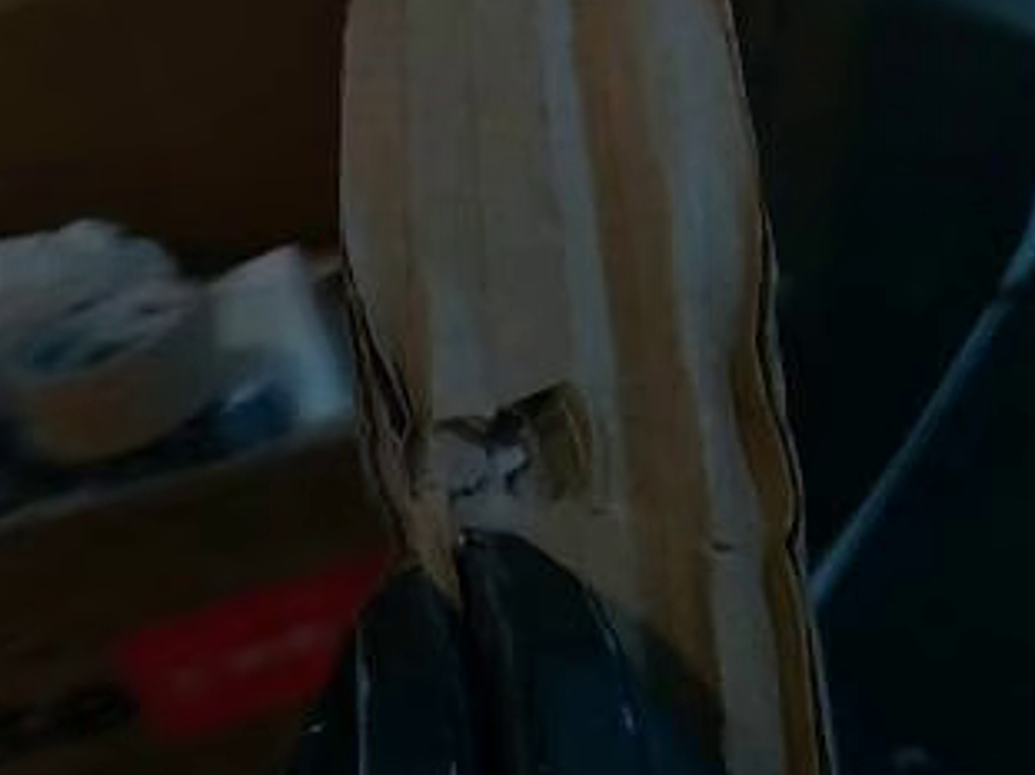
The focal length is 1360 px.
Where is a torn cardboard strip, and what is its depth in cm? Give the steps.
Location: (557, 224)
Endpoints: (371, 452), (780, 394)
Span in pixels = sqrt((780 - 371)**2 + (452 - 394)**2) = 413 px
Actual span ~ 3.7 cm
Depth = focal length * actual span / span in pixels = 1360 * 3.7 / 413 = 12.2 cm
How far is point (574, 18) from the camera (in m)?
0.14
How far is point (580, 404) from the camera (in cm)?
12.0
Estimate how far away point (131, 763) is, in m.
0.40
